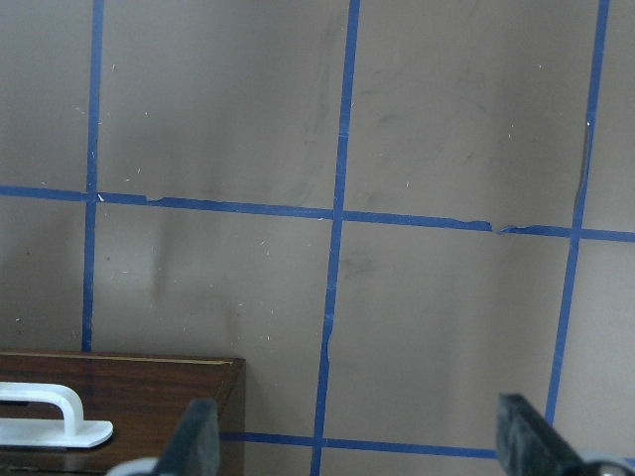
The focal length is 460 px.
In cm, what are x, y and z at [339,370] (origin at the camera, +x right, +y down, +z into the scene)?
(2.2, 13.4, 47.4)

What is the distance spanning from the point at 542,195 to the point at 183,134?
35.7 cm

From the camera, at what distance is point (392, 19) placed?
43.5 centimetres

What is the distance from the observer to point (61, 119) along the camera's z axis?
0.446m

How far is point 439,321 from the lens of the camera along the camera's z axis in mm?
468

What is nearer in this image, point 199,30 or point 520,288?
point 199,30

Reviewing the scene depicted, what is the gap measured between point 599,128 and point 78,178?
511mm

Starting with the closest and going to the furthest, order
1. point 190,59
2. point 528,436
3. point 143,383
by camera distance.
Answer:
point 528,436 < point 143,383 < point 190,59

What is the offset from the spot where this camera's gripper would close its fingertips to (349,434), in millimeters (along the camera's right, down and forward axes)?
(20, 146, 322)

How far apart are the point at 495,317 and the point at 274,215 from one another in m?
0.247

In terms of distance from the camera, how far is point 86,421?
0.347 metres

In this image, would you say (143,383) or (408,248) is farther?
(408,248)

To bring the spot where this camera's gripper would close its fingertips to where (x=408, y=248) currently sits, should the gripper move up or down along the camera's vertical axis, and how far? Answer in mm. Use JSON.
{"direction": "up", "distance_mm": 49}

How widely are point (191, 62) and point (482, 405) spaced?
450 millimetres

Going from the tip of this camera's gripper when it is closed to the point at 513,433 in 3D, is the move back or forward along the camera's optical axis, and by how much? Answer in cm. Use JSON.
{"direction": "back", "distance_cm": 2.7}

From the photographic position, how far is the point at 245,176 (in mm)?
452

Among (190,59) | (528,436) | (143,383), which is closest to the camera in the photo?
(528,436)

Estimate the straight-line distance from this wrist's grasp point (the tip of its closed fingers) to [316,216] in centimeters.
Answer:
30.7

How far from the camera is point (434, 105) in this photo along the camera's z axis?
0.444 m

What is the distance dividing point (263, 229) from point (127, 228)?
0.135m

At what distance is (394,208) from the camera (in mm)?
456

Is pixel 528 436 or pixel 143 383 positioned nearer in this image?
pixel 528 436

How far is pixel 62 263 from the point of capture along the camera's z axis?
18.18 inches

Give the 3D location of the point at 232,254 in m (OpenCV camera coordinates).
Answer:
(-0.086, 0.014, 0.461)

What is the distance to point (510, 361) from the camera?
0.473m

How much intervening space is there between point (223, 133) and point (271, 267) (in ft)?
0.457

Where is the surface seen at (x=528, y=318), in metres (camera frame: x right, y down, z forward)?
(0.213, 0.080, 0.468)
